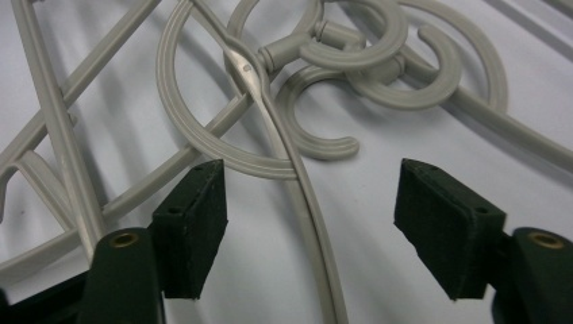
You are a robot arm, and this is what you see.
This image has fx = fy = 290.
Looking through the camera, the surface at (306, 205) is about 14.4 cm away.
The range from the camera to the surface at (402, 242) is 14.0 cm.
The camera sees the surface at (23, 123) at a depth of 17.6 cm.
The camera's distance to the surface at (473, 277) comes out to 7.0 cm.
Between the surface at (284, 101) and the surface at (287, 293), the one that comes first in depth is the surface at (287, 293).
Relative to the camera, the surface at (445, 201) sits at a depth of 7.5 cm.
